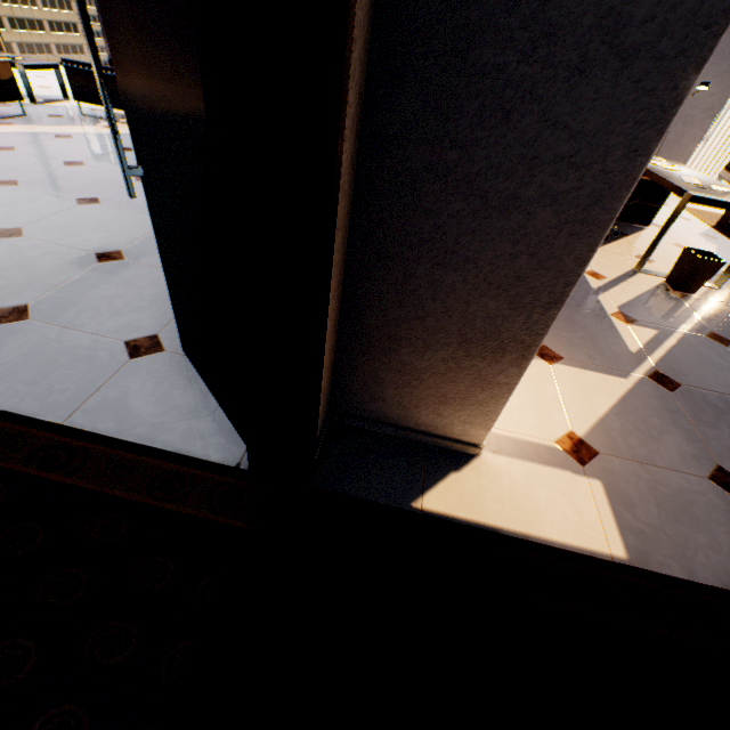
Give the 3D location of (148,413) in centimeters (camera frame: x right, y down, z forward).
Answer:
(-94, 21, 160)

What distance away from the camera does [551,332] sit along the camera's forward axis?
258cm

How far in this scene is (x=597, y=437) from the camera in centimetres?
188

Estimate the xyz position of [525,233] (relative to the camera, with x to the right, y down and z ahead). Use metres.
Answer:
(0.46, -0.38, 1.04)

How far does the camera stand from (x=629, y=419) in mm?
2014

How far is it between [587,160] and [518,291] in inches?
14.9

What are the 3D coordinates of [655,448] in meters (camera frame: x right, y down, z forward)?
(1.49, 0.43, 1.88)

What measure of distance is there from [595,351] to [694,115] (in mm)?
6805

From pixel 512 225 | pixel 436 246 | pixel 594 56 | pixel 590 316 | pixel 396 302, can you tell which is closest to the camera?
pixel 594 56

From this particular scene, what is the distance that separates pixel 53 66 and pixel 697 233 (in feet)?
31.0

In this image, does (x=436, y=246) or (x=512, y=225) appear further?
(x=436, y=246)

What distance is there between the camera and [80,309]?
2.04m

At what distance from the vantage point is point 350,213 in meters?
1.09

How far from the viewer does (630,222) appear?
491 centimetres

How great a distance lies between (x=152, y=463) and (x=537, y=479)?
162 centimetres

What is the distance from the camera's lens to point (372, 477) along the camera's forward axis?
1520 millimetres

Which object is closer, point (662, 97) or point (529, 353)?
point (662, 97)

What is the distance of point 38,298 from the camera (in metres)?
2.06

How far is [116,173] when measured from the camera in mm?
3645

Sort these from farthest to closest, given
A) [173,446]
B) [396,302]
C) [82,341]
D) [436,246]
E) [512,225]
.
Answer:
[82,341], [173,446], [396,302], [436,246], [512,225]

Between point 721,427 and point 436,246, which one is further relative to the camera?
point 721,427

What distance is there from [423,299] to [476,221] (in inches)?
11.5

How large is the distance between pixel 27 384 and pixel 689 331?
14.0ft
